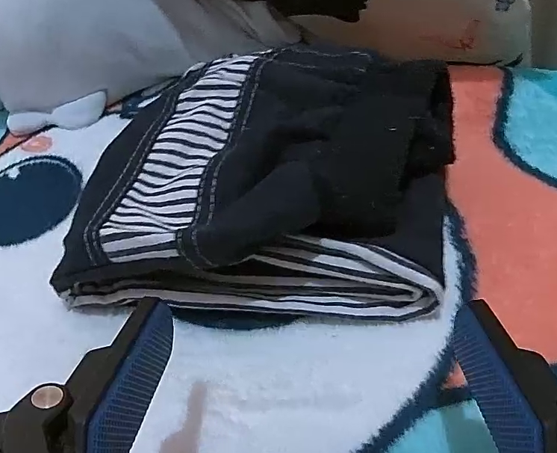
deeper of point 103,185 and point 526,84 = point 526,84
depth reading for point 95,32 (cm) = 30.4
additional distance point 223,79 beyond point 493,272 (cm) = 4.9
